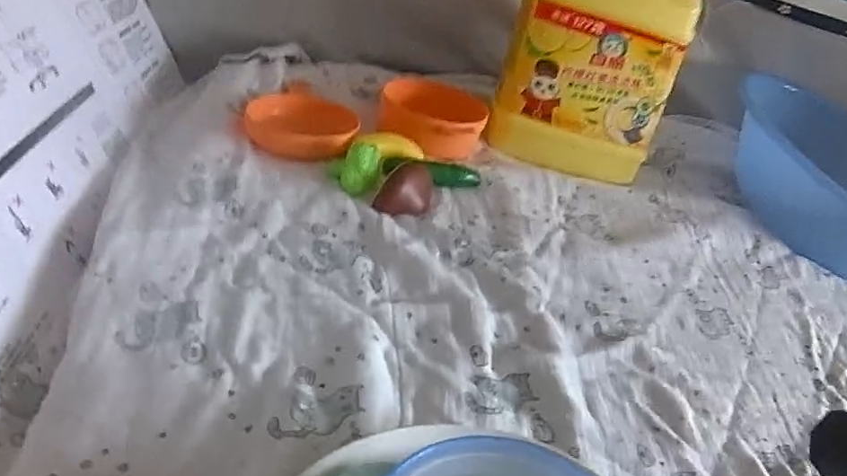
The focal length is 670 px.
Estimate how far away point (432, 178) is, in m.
0.483
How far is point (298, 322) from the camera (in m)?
0.375
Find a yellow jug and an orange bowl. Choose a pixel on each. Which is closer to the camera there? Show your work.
Yellow jug: at (604, 36), depth ~ 48.3 cm
Orange bowl: at (463, 113), depth ~ 56.3 cm
Depths: 48.3 < 56.3
Answer: yellow jug
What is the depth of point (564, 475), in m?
0.253
